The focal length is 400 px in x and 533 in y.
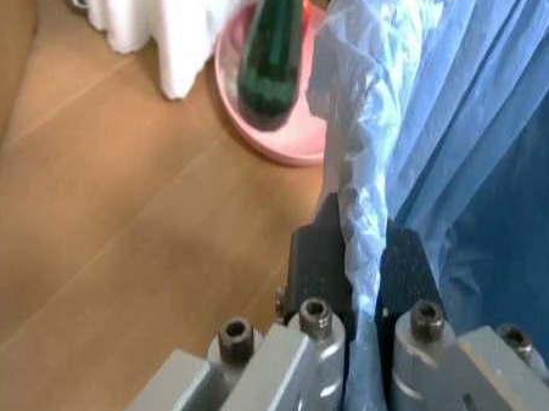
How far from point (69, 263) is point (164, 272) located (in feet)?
0.302

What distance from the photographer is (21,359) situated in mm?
387

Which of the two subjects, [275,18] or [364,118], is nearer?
[364,118]

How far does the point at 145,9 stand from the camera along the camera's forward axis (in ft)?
1.619

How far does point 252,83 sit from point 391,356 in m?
0.406

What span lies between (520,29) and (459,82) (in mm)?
30

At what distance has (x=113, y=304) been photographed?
1.361 ft

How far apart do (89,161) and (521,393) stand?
476mm

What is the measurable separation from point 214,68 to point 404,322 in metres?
0.488

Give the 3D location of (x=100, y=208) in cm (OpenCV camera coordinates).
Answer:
(-18.6, 0.3, 44.8)

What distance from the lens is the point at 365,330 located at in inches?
3.75

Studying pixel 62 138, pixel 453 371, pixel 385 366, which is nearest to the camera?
pixel 453 371

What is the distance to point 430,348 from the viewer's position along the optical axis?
84 mm

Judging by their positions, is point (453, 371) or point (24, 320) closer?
point (453, 371)

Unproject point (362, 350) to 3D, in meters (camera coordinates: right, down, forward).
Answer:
(0.022, 0.027, 0.095)

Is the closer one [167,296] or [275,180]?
[167,296]

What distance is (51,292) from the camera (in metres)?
0.411

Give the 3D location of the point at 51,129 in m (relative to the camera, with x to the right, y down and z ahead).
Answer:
(-0.247, -0.064, 0.473)

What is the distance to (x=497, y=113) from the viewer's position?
190 millimetres

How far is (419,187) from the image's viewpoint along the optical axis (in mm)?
205

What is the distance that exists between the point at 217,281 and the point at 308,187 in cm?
14.7

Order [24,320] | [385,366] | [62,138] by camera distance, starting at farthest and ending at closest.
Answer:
[62,138], [24,320], [385,366]

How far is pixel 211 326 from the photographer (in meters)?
0.421
